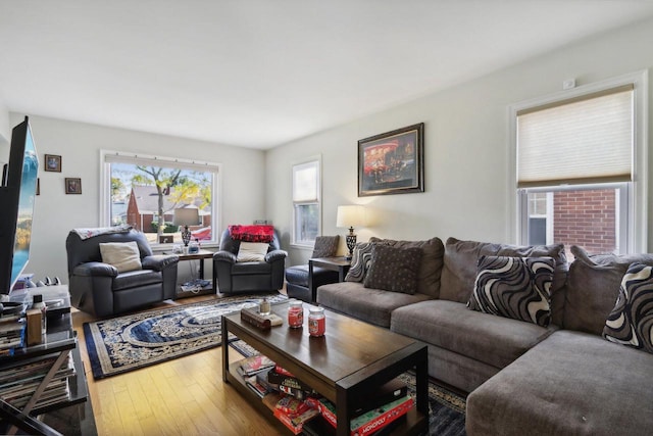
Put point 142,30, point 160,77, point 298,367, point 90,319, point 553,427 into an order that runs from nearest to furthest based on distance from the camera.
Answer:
point 553,427 < point 298,367 < point 142,30 < point 160,77 < point 90,319

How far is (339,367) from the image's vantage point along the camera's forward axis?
1372 mm

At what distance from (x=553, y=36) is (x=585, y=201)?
48.1 inches

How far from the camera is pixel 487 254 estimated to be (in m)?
2.40

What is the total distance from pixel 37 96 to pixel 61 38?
1.52m

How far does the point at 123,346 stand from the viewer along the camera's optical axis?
8.55 ft

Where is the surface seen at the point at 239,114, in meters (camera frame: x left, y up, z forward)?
(1.07, 1.26, 3.86)

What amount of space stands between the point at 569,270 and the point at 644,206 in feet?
2.23

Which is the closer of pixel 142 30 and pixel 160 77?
pixel 142 30

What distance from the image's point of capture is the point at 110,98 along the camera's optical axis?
3295mm

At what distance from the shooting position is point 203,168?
16.8 feet

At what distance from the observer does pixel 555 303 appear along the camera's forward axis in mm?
1988

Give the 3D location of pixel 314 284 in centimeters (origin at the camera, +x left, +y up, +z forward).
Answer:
(13, -76, 360)

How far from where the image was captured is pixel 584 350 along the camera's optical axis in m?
1.50

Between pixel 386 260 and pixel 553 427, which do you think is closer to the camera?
pixel 553 427

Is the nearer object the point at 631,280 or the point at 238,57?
the point at 631,280

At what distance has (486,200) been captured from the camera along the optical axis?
9.28 feet

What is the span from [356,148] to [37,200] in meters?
3.98

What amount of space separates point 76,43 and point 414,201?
3.17 meters

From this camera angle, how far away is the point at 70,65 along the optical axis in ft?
8.52

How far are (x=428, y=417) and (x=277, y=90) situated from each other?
9.61 feet

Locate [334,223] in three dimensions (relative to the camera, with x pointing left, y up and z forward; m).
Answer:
(-0.11, -0.07, 4.46)

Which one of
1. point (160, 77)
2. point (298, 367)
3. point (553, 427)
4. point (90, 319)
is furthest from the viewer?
point (90, 319)
